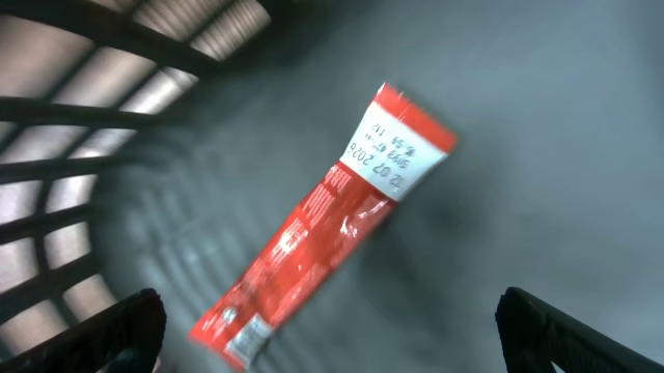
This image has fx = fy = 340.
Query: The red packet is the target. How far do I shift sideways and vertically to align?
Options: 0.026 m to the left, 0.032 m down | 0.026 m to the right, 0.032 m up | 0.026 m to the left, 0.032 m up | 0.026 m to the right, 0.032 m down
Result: 0.026 m to the right, 0.032 m up
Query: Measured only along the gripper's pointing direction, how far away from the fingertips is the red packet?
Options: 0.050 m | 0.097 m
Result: 0.050 m
